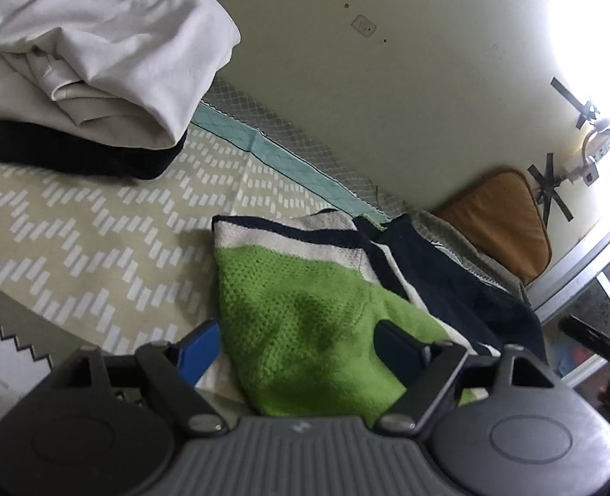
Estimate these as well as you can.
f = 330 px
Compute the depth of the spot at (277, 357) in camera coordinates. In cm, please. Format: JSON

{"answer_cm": 15.0}

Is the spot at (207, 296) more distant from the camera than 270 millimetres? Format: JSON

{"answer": false}

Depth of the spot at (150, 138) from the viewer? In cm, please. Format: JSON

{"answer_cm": 17.3}

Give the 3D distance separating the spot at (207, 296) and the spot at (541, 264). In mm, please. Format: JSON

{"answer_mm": 832}

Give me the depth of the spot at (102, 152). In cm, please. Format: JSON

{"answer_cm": 17.1}

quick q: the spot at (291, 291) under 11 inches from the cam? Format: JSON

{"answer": true}

